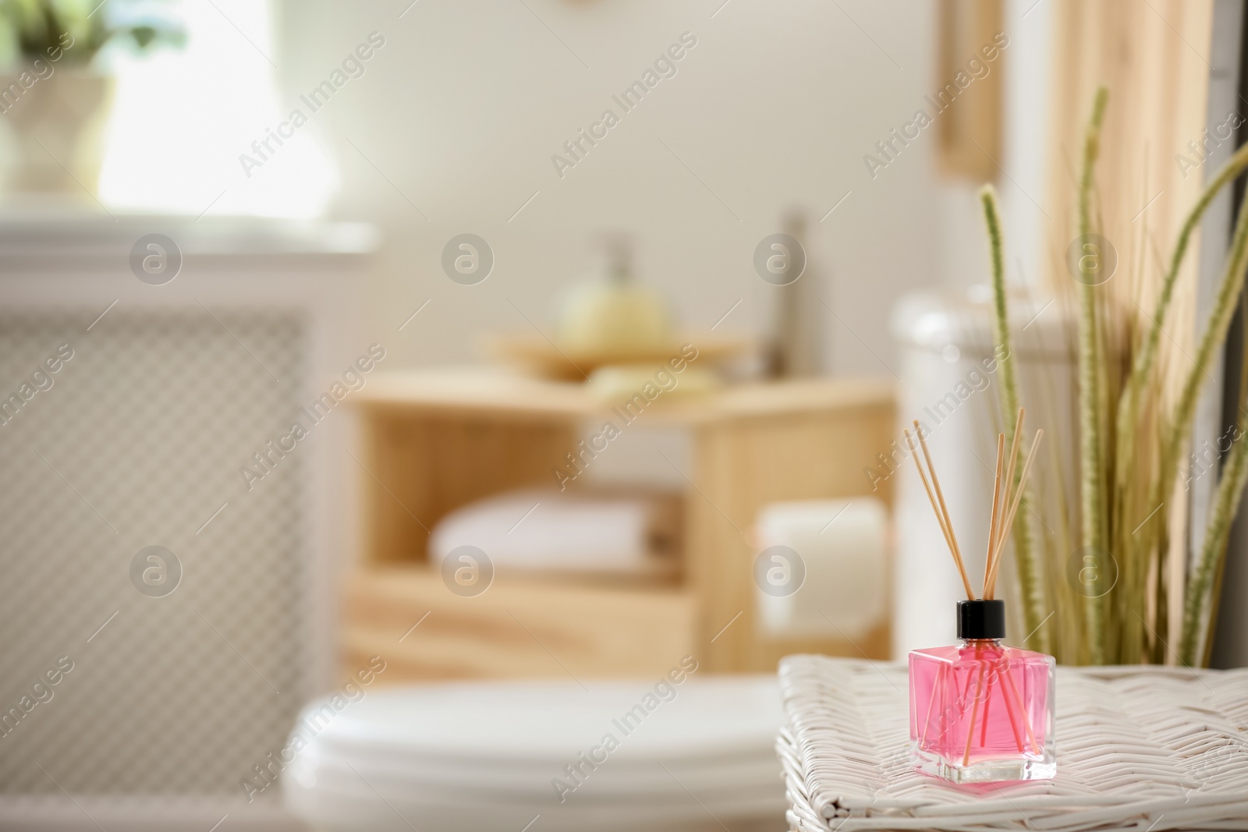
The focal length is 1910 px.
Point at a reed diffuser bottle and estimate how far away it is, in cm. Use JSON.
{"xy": [981, 671], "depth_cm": 95.4}
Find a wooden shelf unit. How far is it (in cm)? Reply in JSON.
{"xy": [593, 617], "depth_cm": 170.7}
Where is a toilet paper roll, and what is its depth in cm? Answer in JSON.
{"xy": [821, 568], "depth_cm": 154.0}
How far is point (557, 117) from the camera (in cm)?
205.6
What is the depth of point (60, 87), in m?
2.046
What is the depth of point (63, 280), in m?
2.006
